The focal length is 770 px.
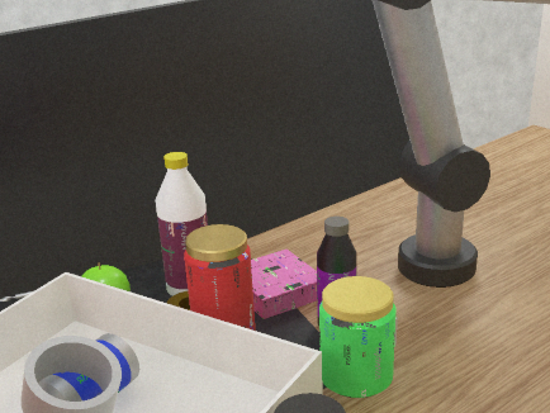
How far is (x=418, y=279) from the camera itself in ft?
3.53

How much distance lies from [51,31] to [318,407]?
858 mm

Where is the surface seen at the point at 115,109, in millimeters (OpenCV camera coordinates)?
(-284, -172, 1399)

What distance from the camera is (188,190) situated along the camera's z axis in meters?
1.02

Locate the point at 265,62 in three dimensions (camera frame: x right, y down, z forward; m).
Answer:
(-0.019, -0.289, 1.587)

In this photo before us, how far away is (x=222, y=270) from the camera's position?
0.89 meters

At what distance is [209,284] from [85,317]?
0.22 meters

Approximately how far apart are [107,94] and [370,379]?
77.5cm

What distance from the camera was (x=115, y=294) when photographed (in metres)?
0.96

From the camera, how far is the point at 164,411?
2.782 feet

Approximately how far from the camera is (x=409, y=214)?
129.3cm

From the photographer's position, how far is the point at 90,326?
39.91 inches

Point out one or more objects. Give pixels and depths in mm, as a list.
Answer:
- box (281, 283): 1041 mm
- bottle (178, 218): 1022 mm

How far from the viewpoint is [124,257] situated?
4.938ft
